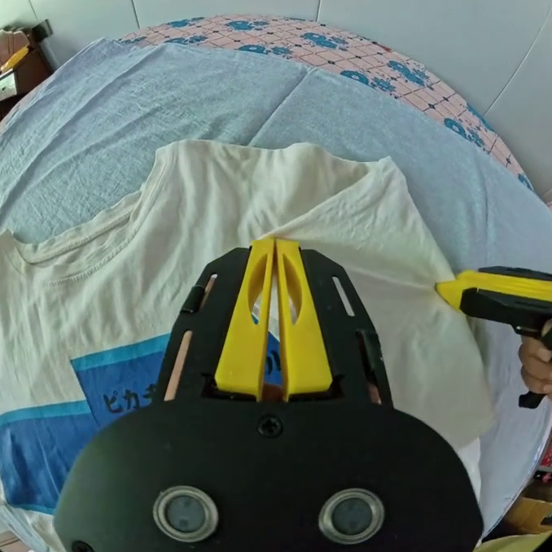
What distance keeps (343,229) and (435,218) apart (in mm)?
152

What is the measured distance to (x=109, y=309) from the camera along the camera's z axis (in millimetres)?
193

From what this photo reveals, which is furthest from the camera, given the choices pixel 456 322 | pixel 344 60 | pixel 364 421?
pixel 344 60

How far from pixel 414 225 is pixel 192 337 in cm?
23.3

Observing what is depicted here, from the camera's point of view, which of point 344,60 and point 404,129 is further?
point 344,60

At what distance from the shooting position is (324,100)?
0.965 feet

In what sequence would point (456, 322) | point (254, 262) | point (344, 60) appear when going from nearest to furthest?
point (254, 262), point (456, 322), point (344, 60)

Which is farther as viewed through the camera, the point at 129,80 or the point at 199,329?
the point at 129,80

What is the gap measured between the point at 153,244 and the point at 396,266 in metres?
0.240

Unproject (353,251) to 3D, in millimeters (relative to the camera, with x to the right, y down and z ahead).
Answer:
(72, -21, 205)

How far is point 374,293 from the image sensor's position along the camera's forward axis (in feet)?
0.651

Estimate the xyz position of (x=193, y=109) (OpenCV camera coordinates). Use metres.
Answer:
(-0.124, -0.244, 0.271)

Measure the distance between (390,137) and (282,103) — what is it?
17.4 centimetres

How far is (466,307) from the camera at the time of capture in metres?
0.186

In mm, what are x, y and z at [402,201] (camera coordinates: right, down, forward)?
(138, -77, 219)

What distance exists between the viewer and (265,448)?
0.047m

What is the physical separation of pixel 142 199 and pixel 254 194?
0.420ft

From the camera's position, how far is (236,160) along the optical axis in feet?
0.796

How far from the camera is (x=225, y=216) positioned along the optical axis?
0.226 meters

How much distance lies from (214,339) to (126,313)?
17.4cm

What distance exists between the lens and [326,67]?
1.095 ft

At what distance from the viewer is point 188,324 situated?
77mm

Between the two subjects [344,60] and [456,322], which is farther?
[344,60]
